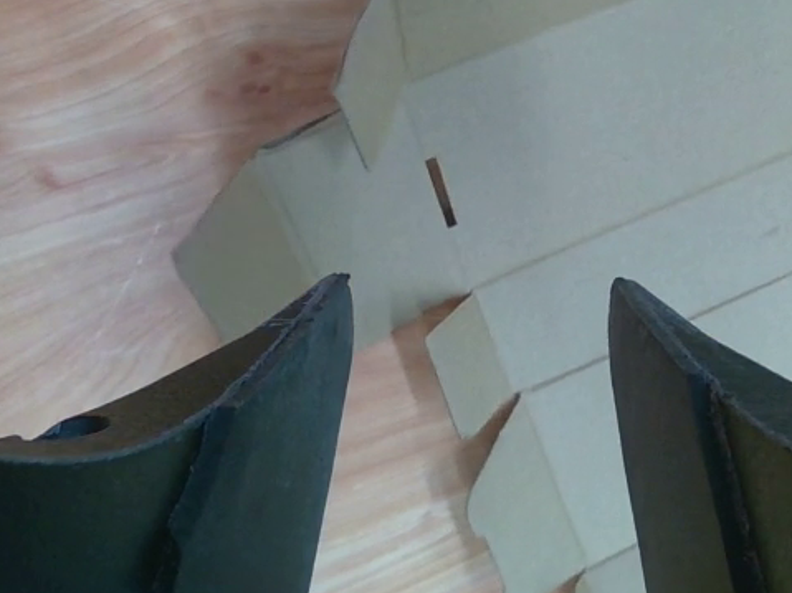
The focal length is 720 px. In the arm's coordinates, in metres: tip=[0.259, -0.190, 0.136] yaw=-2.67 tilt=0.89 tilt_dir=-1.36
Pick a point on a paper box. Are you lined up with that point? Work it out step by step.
Paper box: at (650, 81)
Going straight down, the gripper lands at: (381, 240)
Gap right in the picture ≈ 0.109 m
Gap up in the picture ≈ 0.064 m
Picture right, in the arm's axes = (cos(yaw), sin(yaw)) = (cos(-2.67), sin(-2.67)) = (-0.891, -0.454)
Picture up, in the arm's axes = (-sin(yaw), cos(yaw)) = (0.454, -0.891)
Move = gap right · picture right + gap up · picture up = 0.109 · (-0.891, -0.454) + 0.064 · (0.454, -0.891) = (-0.068, -0.107) m
Target = tip + move = (0.259, -0.190) + (-0.068, -0.107) = (0.191, -0.297) m
Length of the move = √((-0.068)² + (-0.107)²) = 0.127 m
Lined up (within 0.02 m)? 0.127 ≥ 0.02, so no
